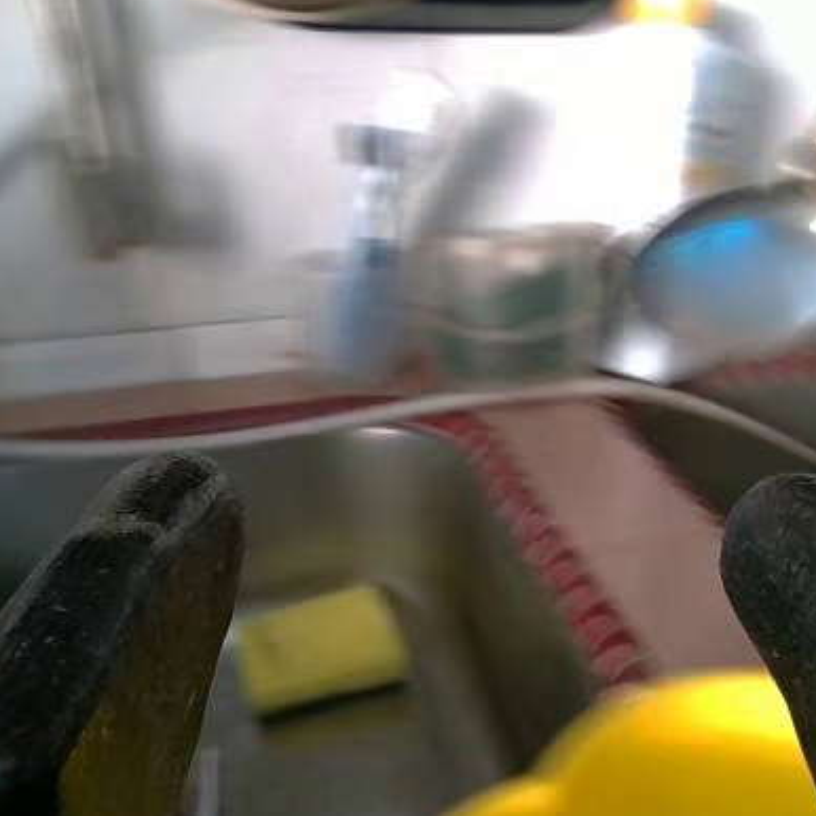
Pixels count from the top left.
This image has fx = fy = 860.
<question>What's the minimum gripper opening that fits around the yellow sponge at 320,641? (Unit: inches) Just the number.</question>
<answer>3.8</answer>
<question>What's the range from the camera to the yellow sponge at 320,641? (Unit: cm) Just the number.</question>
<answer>51.7</answer>
